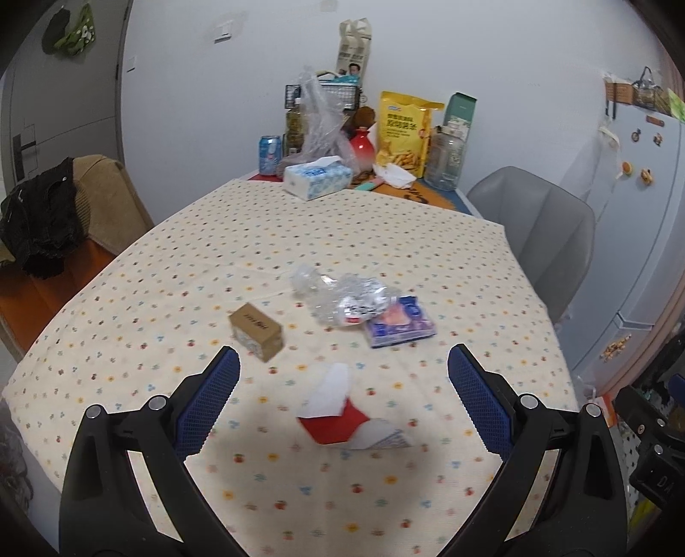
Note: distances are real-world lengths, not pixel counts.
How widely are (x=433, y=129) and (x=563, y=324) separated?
3.539 ft

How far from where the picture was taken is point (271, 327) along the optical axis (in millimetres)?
221

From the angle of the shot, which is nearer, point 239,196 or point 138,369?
point 138,369

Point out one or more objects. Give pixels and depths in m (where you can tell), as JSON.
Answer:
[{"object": "small brown box", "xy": [256, 332], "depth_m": 0.215}, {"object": "crumpled clear wrapper", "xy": [339, 295]}, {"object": "worktop", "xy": [128, 274], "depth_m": 0.288}, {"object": "blue packet", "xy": [400, 325], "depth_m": 0.254}]

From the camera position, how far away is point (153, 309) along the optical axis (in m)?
0.250

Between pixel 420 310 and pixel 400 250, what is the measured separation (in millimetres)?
158

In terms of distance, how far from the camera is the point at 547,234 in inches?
25.06

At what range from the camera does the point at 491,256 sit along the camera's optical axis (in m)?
0.447

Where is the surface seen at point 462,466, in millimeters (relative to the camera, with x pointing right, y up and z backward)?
(97, -155, -154)

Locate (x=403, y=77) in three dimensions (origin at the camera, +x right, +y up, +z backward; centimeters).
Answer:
(23.6, 75.2, -78.3)

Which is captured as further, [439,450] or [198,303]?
[198,303]

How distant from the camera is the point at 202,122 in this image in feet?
3.263

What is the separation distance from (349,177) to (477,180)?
67.4 cm

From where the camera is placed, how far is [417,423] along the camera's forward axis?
18.9 centimetres

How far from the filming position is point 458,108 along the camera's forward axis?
760 millimetres

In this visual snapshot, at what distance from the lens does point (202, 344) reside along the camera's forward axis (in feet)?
0.749

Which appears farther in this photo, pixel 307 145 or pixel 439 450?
pixel 307 145

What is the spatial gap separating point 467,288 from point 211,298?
1.116ft
